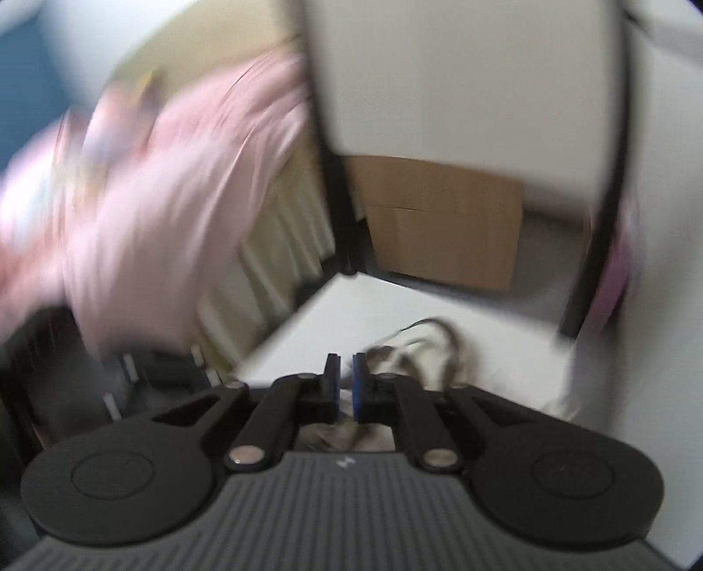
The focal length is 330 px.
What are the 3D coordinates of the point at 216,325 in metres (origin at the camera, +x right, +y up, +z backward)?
(-0.257, -0.085, -0.624)

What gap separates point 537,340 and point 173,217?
1.947 ft

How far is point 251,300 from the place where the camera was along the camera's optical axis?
27.91 inches

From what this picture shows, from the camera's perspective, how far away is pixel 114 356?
20.2 cm

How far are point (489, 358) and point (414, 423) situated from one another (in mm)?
310

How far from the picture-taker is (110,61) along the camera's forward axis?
143.7cm

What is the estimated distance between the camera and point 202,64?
1.049 metres

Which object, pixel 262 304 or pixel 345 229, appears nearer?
pixel 345 229

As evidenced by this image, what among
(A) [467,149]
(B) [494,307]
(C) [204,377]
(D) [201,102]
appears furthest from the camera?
(B) [494,307]

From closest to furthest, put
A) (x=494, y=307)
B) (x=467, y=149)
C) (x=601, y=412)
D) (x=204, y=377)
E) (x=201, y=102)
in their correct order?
(x=204, y=377)
(x=467, y=149)
(x=601, y=412)
(x=201, y=102)
(x=494, y=307)

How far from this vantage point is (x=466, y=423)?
0.072m

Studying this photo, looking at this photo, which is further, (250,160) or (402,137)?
(250,160)

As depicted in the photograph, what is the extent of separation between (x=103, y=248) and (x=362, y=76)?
486mm

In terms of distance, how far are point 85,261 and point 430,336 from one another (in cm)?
54.5

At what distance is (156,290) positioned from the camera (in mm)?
506

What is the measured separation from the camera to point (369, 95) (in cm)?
29.8

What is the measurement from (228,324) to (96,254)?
0.310 meters

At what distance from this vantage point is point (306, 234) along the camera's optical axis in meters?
0.826

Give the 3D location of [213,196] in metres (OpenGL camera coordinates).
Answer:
(-0.250, 0.167, -0.578)

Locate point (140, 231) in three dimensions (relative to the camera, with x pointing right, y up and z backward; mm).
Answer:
(-350, 89, -481)

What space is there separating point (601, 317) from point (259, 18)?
1405mm

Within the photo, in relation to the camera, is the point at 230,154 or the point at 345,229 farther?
the point at 230,154

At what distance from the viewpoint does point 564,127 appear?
20.3 centimetres
